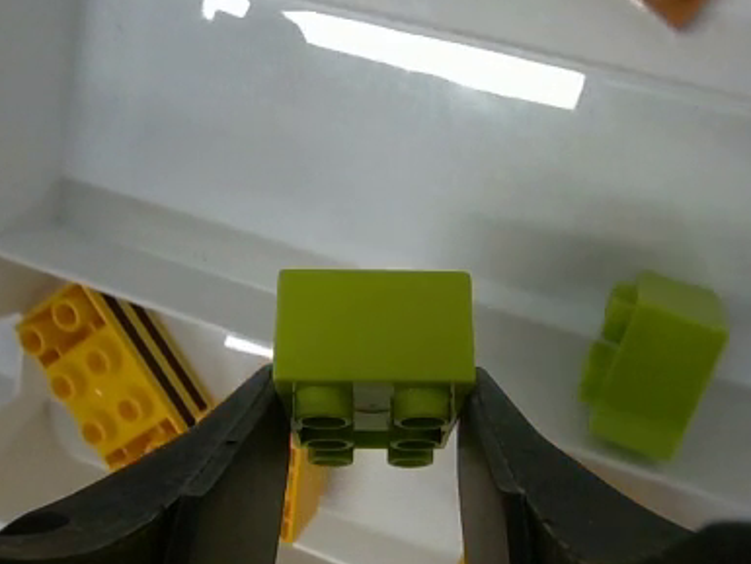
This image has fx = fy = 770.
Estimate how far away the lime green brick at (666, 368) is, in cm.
16.8
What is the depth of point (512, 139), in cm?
18.9
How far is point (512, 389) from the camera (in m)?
0.204
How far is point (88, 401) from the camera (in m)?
0.223
